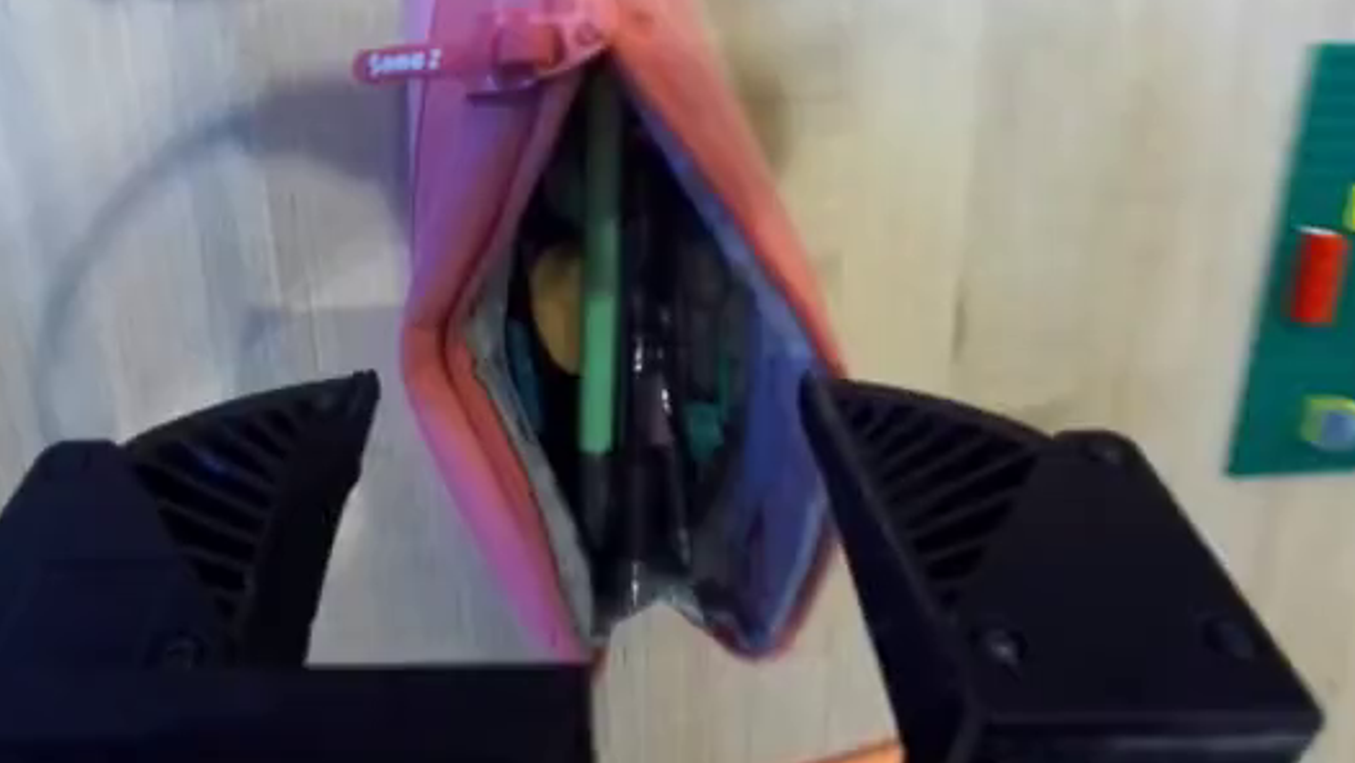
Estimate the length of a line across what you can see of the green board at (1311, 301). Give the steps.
Physical span ≈ 15.1 cm
Edges: (1311, 76), (1311, 470)
Span in pixels = 470 - 76 = 394 px
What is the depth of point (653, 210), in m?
0.259
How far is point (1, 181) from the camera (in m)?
0.276
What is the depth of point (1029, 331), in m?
0.334
